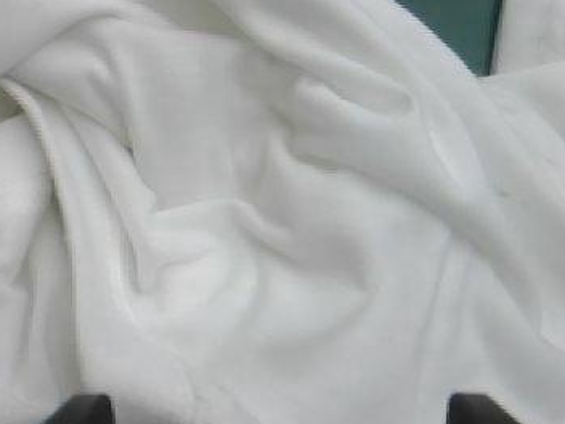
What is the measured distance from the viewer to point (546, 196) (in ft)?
0.870

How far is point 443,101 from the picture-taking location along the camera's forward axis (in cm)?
26.0

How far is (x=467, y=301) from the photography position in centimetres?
25.1

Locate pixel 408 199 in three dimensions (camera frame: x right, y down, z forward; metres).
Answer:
(0.040, -0.004, 0.252)

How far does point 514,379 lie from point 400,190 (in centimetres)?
7.0

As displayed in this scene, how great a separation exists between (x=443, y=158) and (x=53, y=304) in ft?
0.422

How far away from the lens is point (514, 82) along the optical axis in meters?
0.269

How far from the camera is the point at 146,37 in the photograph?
23.2cm

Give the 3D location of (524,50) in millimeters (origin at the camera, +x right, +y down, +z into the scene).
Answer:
(81, -54, 271)

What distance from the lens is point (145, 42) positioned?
23.2cm

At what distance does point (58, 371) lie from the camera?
212mm

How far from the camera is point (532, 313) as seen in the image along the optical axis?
0.841 feet

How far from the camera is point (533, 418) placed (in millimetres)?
249

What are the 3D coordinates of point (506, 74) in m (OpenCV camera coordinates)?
(0.075, -0.046, 0.269)
